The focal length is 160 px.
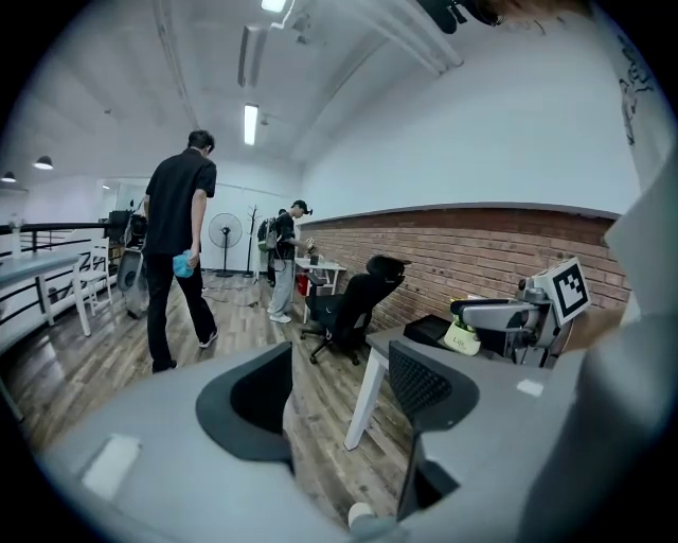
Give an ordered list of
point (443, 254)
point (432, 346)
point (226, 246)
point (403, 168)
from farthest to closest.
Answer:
1. point (226, 246)
2. point (403, 168)
3. point (443, 254)
4. point (432, 346)

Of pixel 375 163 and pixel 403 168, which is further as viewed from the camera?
pixel 375 163

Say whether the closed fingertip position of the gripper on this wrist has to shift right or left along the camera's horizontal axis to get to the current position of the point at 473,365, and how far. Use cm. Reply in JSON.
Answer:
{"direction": "right", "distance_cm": 4.4}

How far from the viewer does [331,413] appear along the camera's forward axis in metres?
0.804

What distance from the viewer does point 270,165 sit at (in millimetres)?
2924

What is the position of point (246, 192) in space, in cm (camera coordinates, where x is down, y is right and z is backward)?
(-155.9, -190.4, -282.5)

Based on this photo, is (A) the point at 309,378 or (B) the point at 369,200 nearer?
(A) the point at 309,378

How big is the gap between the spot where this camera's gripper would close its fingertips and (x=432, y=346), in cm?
47.9

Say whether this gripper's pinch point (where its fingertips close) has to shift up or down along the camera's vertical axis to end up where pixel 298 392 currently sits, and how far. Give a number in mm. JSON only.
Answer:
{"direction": "down", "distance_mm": 791}

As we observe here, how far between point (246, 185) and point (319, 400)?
366.4 cm

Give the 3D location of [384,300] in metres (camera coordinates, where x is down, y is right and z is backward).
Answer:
(0.297, 0.413, -1.452)

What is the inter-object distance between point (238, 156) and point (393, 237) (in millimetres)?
3439

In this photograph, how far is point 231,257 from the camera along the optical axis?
116.06 inches

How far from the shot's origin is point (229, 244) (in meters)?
2.841

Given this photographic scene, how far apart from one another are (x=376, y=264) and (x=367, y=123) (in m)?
1.823

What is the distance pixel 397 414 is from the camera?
82.5 centimetres

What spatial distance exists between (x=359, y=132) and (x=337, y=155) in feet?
1.715

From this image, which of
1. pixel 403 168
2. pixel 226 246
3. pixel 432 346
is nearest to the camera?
pixel 432 346

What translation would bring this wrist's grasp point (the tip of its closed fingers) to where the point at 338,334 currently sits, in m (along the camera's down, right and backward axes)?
(0.456, -0.018, -1.079)

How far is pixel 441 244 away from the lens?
40.17 inches

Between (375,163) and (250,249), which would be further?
(250,249)

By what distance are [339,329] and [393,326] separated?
504mm

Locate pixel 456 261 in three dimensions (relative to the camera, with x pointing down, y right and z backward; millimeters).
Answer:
(-49, 770, -928)

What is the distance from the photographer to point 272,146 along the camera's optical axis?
268.5 cm

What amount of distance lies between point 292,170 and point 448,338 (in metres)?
3.923

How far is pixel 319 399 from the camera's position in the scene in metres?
0.895

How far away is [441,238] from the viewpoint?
1.023 m
